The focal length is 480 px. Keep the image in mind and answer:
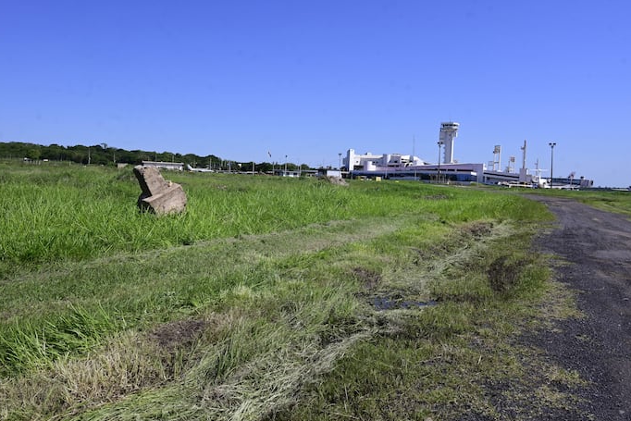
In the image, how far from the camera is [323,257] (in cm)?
981

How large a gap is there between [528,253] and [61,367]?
10868 mm

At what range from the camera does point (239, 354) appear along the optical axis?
14.5ft

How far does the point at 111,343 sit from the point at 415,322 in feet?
11.2

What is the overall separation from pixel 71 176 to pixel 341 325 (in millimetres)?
20314

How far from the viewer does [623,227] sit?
65.9ft

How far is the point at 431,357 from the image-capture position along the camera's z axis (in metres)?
4.75

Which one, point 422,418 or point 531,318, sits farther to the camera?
point 531,318

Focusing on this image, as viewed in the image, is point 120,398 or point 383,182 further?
point 383,182

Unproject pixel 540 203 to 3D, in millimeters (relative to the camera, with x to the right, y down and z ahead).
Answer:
(18886, -616, 39897)

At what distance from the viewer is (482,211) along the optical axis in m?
25.5

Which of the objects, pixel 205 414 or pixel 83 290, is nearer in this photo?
pixel 205 414

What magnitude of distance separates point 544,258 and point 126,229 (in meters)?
9.44

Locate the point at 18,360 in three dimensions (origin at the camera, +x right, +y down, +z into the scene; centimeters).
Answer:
(-252, 127, 421)

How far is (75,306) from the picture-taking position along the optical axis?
221 inches

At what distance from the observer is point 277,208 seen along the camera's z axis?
16442 millimetres

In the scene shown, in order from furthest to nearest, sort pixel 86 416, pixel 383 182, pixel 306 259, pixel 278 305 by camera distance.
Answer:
pixel 383 182 > pixel 306 259 > pixel 278 305 > pixel 86 416

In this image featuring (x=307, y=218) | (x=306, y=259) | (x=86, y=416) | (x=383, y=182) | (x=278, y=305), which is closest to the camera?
(x=86, y=416)

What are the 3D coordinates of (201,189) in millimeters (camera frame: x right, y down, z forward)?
(-4926, -919, 21041)

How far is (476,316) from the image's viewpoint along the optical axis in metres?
6.19

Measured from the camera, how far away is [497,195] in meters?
46.5

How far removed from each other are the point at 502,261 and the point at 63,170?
2653cm

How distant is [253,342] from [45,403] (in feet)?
5.87
